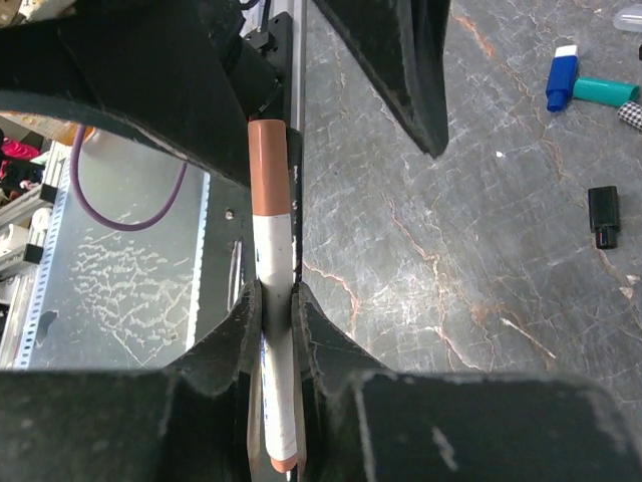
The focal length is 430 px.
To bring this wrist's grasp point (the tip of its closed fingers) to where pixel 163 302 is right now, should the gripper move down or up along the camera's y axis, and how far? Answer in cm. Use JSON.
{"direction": "down", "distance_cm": 4.8}

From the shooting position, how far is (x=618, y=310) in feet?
0.777

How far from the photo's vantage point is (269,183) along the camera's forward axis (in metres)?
0.137

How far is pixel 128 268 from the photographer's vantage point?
50.0 cm

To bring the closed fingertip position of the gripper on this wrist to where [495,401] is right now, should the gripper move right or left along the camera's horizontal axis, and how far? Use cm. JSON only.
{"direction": "right", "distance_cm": 2.8}

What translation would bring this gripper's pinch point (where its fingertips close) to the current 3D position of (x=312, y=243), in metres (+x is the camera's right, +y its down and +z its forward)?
(0.007, -0.015, 0.214)

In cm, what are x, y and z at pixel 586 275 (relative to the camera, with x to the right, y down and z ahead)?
(14.5, 1.9, 25.0)

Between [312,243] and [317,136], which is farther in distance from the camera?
[317,136]

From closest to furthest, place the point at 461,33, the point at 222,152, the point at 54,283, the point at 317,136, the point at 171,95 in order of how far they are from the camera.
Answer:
the point at 171,95
the point at 222,152
the point at 461,33
the point at 317,136
the point at 54,283

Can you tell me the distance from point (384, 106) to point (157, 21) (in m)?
0.254

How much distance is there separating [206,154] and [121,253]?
0.424 meters

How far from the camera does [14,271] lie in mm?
675

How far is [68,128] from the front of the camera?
64.4 centimetres

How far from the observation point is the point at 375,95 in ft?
1.221

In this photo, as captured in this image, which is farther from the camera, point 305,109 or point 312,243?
point 305,109

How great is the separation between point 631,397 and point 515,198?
4.83 inches

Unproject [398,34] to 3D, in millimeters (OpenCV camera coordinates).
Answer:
(17, -45, 95)

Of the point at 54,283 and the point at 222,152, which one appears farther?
the point at 54,283

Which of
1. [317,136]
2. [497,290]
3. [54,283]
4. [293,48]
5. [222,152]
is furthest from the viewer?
[54,283]

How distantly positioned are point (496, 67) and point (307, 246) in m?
0.192

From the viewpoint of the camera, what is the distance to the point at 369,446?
0.031m

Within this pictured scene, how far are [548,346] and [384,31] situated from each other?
21.6cm

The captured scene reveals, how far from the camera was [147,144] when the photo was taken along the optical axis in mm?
141

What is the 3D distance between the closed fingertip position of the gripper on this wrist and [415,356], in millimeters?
167

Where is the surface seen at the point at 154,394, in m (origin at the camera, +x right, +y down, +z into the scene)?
(-0.013, 0.012, 0.032)

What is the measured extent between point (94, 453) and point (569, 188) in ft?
0.958

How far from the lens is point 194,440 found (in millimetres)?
33
